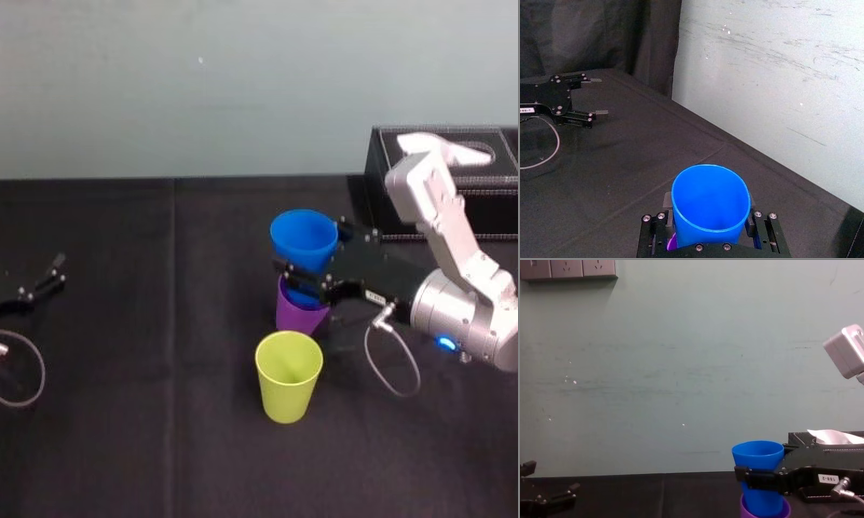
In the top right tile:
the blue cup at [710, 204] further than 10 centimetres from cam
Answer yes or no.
yes
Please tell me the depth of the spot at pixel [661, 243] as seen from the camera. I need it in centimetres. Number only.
13.6
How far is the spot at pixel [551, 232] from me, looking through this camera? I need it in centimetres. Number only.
27.0
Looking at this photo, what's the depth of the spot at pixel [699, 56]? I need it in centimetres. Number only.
86.0
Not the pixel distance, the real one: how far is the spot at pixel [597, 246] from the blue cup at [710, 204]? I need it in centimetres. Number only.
17.5
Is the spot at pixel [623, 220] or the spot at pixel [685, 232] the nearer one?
spot at pixel [685, 232]
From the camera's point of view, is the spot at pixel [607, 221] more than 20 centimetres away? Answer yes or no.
yes
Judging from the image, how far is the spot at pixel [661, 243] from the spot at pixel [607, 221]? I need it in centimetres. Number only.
19.3
